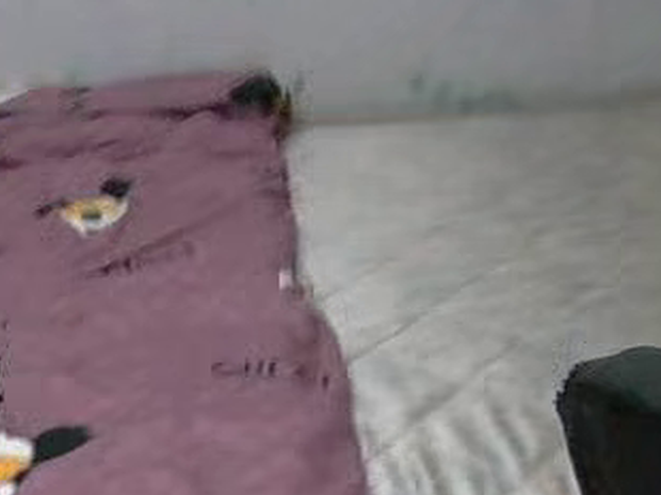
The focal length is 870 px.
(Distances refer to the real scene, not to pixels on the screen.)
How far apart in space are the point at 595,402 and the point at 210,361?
0.634 meters

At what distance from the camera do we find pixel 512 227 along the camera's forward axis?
1.007m

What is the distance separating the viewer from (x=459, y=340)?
2.587 feet

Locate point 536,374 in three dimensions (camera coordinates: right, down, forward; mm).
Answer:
(167, 106, 738)

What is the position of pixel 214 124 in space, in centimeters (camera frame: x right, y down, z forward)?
(-15.8, -16.4, 119.7)

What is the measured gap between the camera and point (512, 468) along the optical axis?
628 mm

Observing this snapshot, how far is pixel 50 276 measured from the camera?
0.865 meters

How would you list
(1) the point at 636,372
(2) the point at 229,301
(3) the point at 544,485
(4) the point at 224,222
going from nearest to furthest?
(1) the point at 636,372, (3) the point at 544,485, (2) the point at 229,301, (4) the point at 224,222

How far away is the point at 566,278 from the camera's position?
892mm

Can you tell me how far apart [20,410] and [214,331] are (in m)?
0.181

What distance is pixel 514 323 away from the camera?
0.815m

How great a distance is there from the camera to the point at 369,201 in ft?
3.558

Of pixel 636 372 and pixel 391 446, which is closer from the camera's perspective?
pixel 636 372

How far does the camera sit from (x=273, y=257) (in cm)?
88.4

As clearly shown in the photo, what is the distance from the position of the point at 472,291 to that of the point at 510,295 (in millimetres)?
36

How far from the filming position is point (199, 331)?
757mm

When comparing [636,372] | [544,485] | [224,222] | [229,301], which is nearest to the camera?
[636,372]

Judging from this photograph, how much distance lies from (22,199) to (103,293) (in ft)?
0.894

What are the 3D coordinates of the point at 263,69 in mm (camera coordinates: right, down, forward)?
(-102, -262, 1331)

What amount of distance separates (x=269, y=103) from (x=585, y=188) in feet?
1.398

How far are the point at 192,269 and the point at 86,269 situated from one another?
11.3 cm

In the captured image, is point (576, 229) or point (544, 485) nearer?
point (544, 485)

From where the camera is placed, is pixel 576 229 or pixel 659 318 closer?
pixel 659 318
